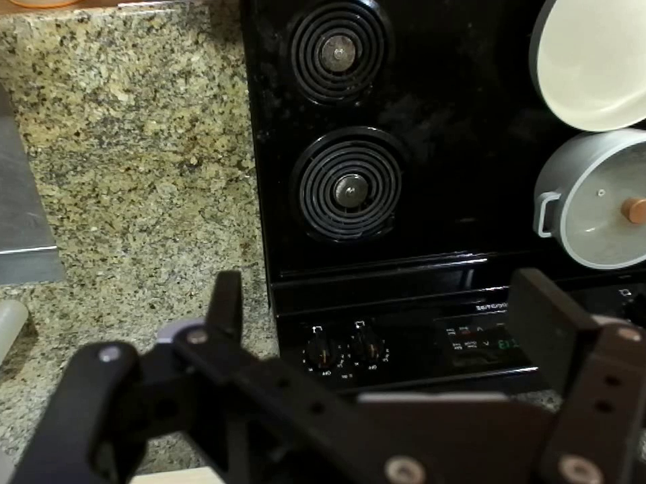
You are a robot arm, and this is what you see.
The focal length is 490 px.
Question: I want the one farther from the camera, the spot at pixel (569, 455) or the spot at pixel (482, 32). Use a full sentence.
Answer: When the spot at pixel (569, 455) and the spot at pixel (482, 32) are compared by camera distance, the farther is the spot at pixel (482, 32).

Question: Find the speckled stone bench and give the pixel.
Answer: (135, 168)

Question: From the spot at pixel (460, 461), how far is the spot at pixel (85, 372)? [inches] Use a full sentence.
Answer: The 3D distance between the spot at pixel (460, 461) and the spot at pixel (85, 372) comes to 2.9 in.

